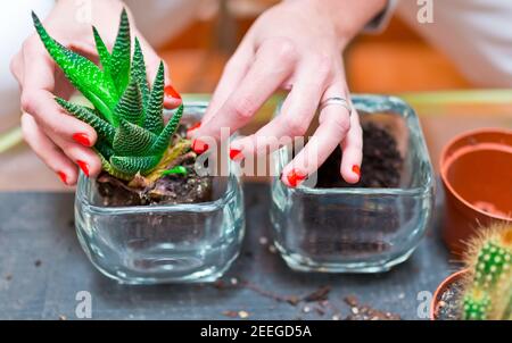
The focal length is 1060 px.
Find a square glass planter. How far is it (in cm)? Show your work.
Location: (164, 232)
Edge pixels: (80, 241), (244, 220)
Span in the image = √((244 - 80)² + (241 - 220)²) = 165 px
True span ≈ 10.1 cm
Depth = focal length · true span / span in the image = 1060 · 10.1 / 165 = 64.9 cm
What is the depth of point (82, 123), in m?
0.614
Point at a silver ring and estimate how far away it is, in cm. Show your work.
Location: (336, 102)
Edge pixels: (320, 102), (351, 106)
Span in the image = √((351 - 320)² + (106 - 102)²) = 31 px
True span ≈ 1.9 cm
Depth = focal length · true span / span in the image = 1060 · 1.9 / 31 = 65.0 cm
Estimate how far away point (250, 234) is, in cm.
72.6
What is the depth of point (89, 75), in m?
0.625
